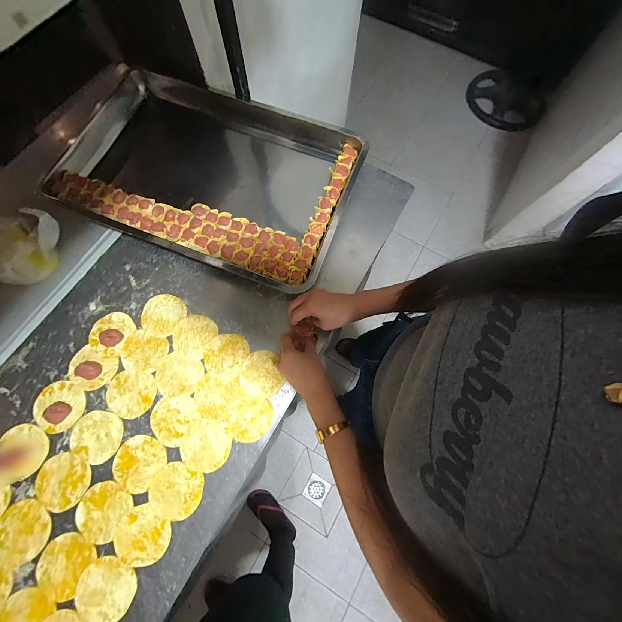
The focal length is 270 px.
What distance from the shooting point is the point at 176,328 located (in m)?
0.504

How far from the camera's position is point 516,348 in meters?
0.167

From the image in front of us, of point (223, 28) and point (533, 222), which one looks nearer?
point (223, 28)

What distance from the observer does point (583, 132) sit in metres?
1.262

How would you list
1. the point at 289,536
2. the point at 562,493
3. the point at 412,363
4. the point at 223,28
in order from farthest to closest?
the point at 289,536
the point at 223,28
the point at 412,363
the point at 562,493

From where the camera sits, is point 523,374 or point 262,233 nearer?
point 523,374

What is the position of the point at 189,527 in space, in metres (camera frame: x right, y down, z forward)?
(-0.190, 0.339, 0.418)

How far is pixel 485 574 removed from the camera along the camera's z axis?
13.4cm

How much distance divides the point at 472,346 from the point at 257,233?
1.445 feet

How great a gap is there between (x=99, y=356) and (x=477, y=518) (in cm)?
58.6

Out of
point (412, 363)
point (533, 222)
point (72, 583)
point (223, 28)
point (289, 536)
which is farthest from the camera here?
point (533, 222)

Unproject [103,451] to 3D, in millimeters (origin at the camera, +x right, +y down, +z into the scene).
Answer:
(-346, 235, 445)

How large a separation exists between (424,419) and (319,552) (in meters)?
1.264

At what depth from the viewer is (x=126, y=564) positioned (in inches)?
15.93

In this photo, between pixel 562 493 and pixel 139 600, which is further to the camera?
pixel 139 600

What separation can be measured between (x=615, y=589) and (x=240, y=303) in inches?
20.13

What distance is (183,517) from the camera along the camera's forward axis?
0.419 metres

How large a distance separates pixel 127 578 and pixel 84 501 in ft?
0.435

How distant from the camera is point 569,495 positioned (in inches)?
4.76

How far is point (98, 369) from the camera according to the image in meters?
0.478

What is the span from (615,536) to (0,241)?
80.4cm

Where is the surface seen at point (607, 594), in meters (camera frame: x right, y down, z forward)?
(0.119, 0.114, 0.107)

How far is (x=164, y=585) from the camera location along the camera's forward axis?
1.306ft
